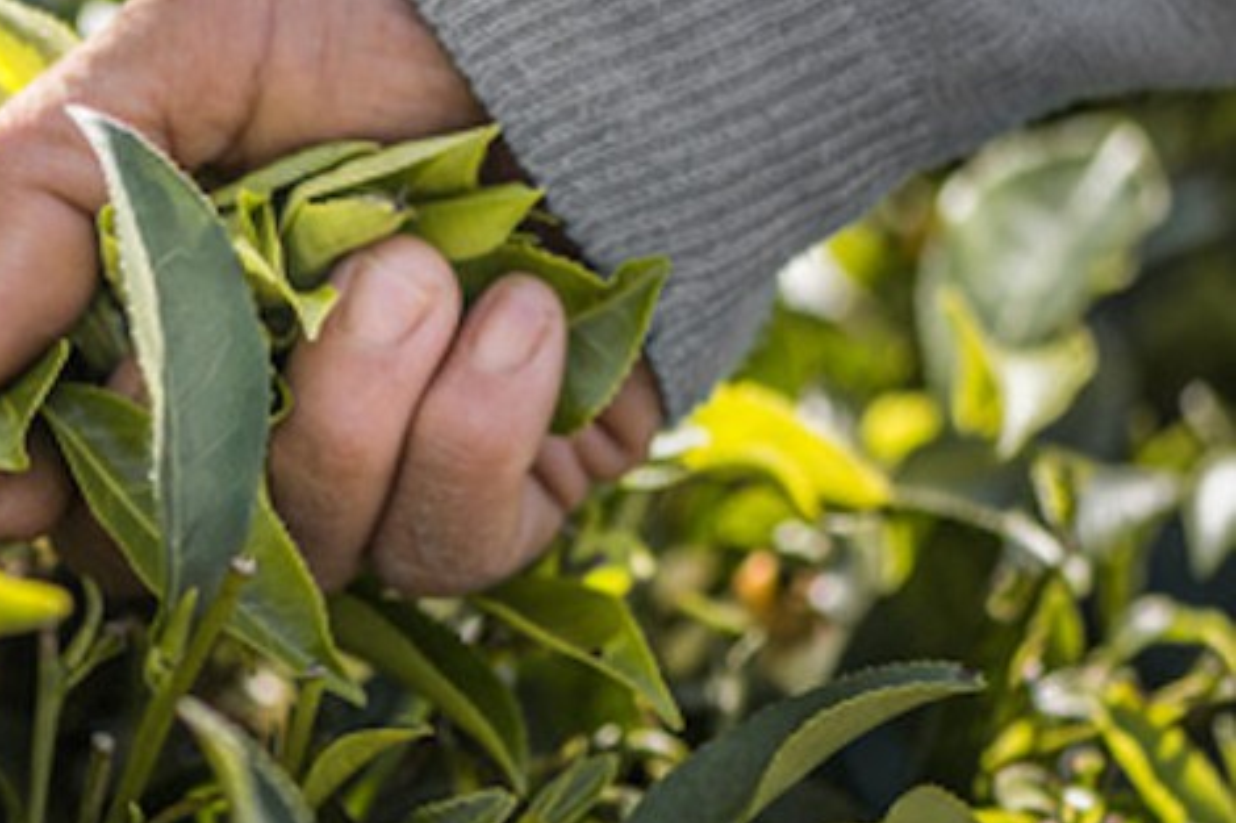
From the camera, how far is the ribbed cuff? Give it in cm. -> 63.8 cm
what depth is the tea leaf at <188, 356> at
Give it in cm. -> 52.8 cm
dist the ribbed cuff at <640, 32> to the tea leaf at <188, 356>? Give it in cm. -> 14.1 cm
